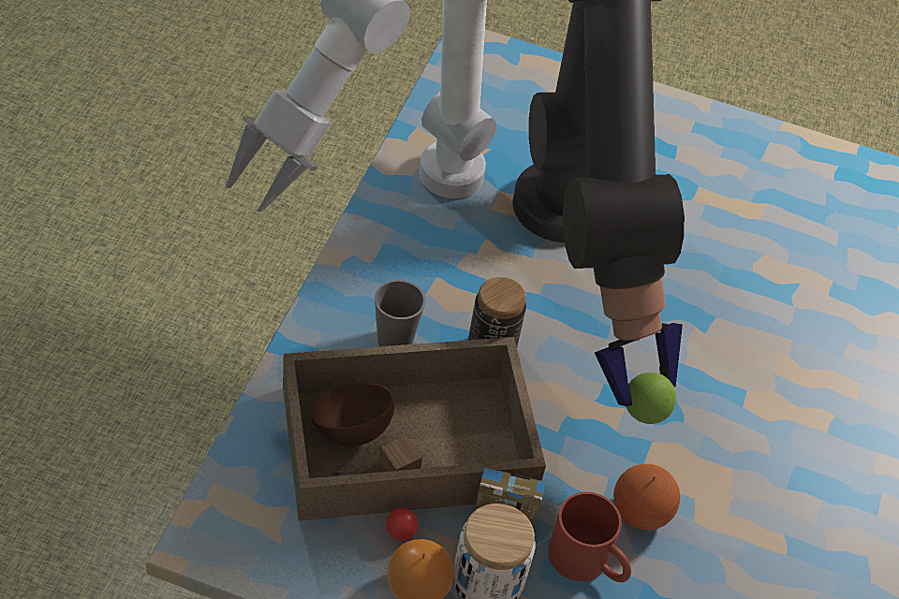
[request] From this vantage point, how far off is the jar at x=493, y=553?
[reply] 5.3 feet
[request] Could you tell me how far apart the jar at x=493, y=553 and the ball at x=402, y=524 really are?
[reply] 0.5 feet
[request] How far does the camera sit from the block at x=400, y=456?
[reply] 5.8 feet
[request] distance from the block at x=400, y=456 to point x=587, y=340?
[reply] 1.1 feet
